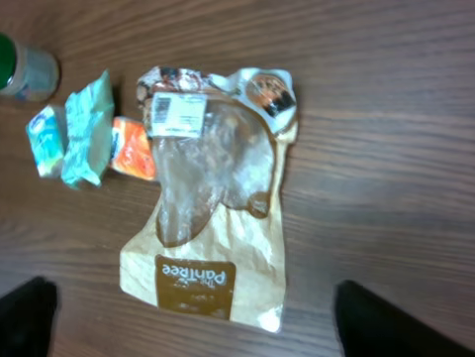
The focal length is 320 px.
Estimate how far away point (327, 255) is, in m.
0.261
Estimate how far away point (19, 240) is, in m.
0.439
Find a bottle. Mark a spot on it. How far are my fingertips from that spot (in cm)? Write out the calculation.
Where the fingertips would meet: pixel (201, 295), depth ~ 9.5 cm
Bottle: pixel (8, 68), depth ~ 34.6 cm
Forward = object depth - fingertip depth = 34.6 - 9.5 = 25.1 cm
Right of the fingertips ~ -21.0 cm
Down from the fingertips ~ -15.2 cm
Straight-line distance = sqrt(forward**2 + right**2 + down**2) = sqrt(25.1**2 + (-21.0)**2 + (-15.2)**2) = 36.1 cm
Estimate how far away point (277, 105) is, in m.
0.260
